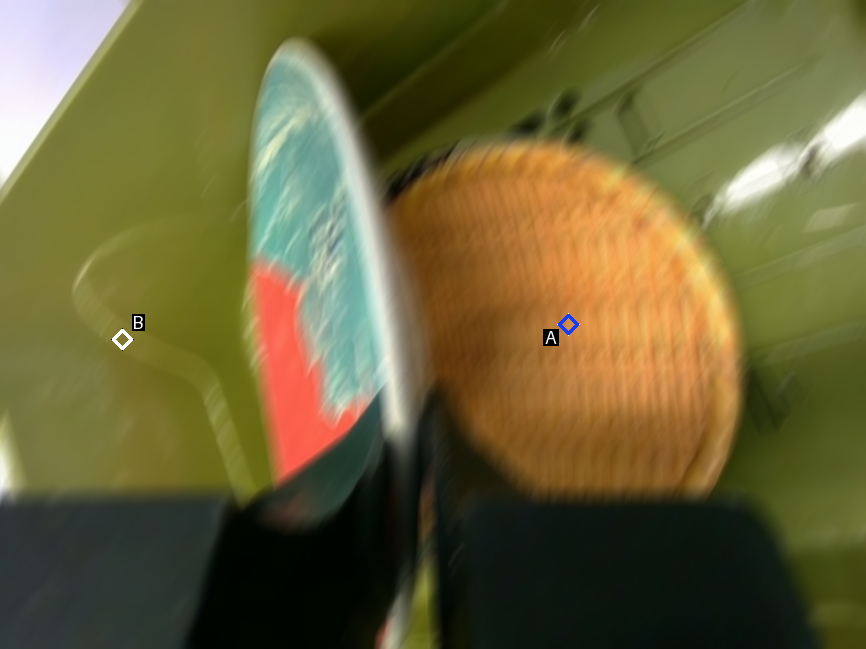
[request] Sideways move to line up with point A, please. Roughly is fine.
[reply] 0.06 m to the right.
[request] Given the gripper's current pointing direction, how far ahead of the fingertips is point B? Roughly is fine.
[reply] 0.10 m.
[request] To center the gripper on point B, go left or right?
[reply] Left.
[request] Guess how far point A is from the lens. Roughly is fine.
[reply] 0.22 m.
